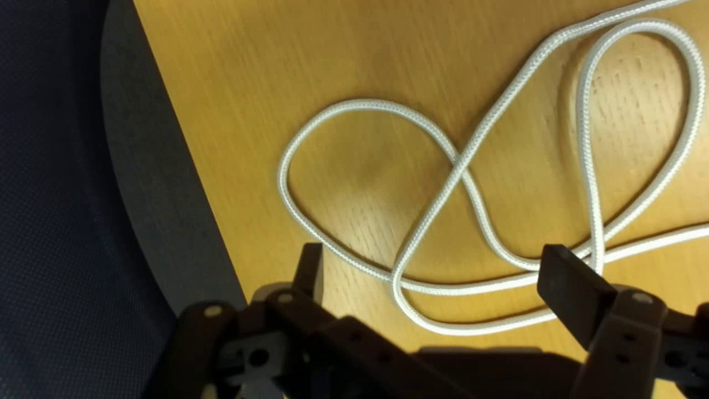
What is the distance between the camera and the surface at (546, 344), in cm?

24.7 centimeters

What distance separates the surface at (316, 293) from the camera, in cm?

13.1 centimeters

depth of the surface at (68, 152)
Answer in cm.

32.3 centimeters

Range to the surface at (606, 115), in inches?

8.2 inches

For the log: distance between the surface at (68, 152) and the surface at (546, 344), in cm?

37.4 centimeters

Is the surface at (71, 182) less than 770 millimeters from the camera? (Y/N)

Y

